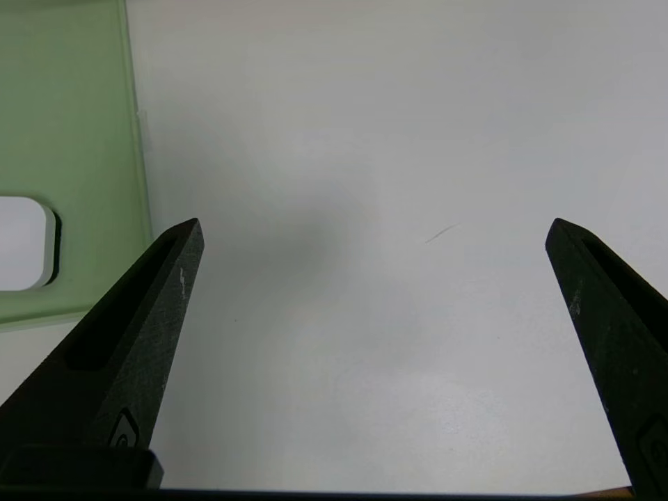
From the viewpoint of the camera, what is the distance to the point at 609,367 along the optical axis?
90 millimetres

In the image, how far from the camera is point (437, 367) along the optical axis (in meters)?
0.311

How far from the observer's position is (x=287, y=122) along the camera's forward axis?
329mm

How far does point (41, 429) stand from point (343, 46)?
33.0cm

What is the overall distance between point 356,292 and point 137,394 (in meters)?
0.242

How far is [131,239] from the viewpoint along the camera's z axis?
316mm

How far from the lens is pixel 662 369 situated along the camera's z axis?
7.4 cm

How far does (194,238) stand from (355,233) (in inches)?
8.31

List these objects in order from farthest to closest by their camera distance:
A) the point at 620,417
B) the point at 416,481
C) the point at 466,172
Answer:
the point at 466,172 > the point at 416,481 > the point at 620,417

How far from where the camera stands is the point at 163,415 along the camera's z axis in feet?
1.004

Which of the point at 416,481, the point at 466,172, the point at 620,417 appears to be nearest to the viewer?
the point at 620,417

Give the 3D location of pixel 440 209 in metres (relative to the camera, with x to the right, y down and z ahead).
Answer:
(0.076, -0.030, 0.323)

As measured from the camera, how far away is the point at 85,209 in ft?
1.043

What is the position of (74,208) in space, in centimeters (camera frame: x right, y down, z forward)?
(-18.3, -3.0, 31.8)

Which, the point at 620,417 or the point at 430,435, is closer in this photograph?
the point at 620,417

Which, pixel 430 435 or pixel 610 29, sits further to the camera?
pixel 610 29

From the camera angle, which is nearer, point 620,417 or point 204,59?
point 620,417

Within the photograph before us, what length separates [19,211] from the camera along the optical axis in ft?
0.952

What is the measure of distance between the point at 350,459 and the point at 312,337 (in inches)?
3.37

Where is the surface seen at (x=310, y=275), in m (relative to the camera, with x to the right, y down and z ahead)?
(-0.016, 0.018, 0.317)

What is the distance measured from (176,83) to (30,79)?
0.346 ft

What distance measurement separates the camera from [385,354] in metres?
0.311

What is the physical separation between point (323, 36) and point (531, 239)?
21.3cm
